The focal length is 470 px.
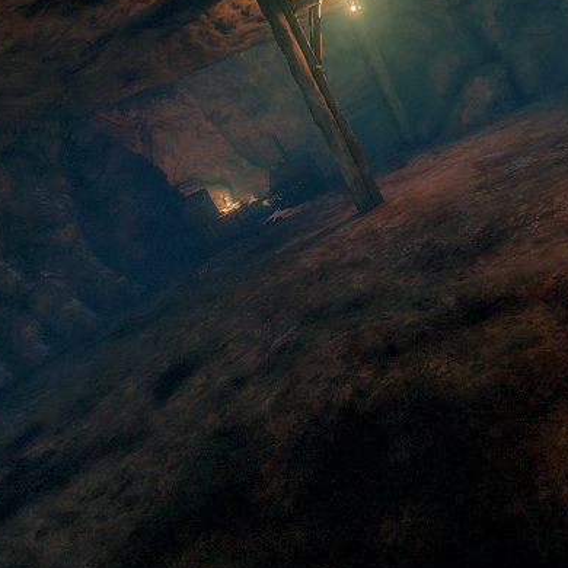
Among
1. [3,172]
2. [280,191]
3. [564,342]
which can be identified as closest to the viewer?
[564,342]

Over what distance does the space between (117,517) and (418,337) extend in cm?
283

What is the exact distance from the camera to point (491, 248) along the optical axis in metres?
4.92

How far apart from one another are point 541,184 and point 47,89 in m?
8.25

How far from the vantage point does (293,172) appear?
14478mm

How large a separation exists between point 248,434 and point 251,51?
14.7 metres

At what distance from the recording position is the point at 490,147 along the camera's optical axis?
8.73m

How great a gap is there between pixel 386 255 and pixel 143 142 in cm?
1222

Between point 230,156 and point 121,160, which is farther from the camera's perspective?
point 230,156

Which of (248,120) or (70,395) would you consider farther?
(248,120)

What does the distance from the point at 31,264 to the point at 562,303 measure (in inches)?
506

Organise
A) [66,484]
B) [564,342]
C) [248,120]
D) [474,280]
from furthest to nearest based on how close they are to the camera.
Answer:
1. [248,120]
2. [66,484]
3. [474,280]
4. [564,342]

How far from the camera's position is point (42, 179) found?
13242 mm

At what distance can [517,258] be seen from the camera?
14.2 feet

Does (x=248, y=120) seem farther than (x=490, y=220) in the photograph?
Yes

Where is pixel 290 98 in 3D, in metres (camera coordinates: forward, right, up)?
(17.08, 0.31, 7.05)

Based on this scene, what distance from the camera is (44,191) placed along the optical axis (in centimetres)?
1319

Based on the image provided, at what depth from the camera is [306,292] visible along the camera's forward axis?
21.8 feet

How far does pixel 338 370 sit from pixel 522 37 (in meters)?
12.7

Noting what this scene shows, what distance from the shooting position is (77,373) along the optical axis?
30.2 feet

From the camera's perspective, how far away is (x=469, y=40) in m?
12.6

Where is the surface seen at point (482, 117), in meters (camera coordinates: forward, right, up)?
(11.69, 5.44, 4.57)

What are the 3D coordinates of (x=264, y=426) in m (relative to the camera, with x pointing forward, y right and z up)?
(4.10, -0.13, -1.16)
